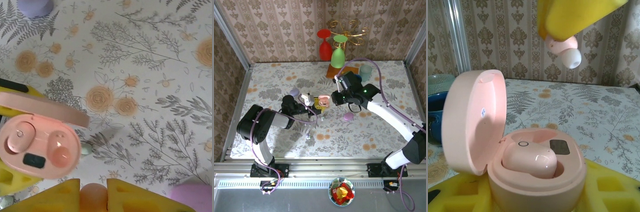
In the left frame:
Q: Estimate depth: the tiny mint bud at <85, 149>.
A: 30.9 cm
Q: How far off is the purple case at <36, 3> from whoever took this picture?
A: 35.1 cm
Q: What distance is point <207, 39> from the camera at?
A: 31.6 cm
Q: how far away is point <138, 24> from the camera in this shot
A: 34.0 cm
